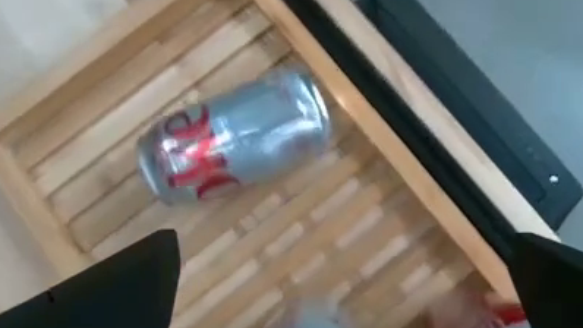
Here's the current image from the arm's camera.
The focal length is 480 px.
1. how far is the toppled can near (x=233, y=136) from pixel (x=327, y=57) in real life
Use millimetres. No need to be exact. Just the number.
102
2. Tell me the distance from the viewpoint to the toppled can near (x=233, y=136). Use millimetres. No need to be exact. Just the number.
308
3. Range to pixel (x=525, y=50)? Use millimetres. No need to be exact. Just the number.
1206
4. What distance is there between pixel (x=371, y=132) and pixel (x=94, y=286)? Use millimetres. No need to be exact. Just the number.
287
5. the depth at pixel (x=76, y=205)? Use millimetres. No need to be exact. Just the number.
371
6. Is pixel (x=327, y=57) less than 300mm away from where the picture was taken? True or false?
false
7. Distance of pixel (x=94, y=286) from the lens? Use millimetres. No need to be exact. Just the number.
76
